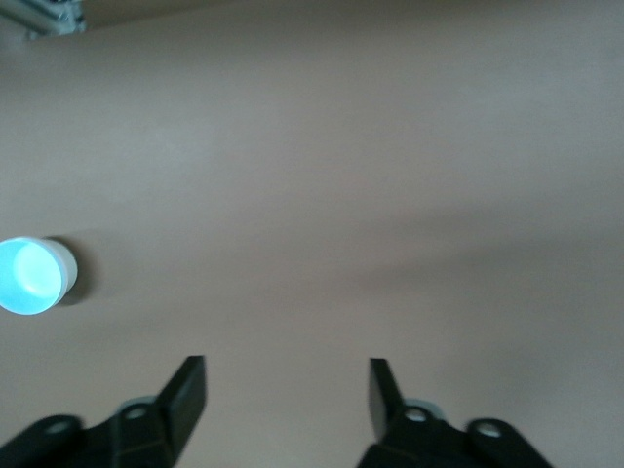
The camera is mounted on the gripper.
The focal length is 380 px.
lens-to-point at x=335, y=353 distance: 65.5 centimeters
real distance the point at x=42, y=258 to the point at x=372, y=301: 55.2 centimeters
camera range to the point at x=42, y=258: 61.5 centimeters
distance from the point at x=441, y=305 to the point at x=75, y=284: 62.4 centimeters
measured depth of the point at x=372, y=301: 63.7 centimeters
camera depth of the point at x=307, y=184: 60.5 centimeters
the point at x=75, y=284 observed depth: 64.0 centimeters
spatial distance the point at x=307, y=184 to the point at x=481, y=264: 31.6 centimeters
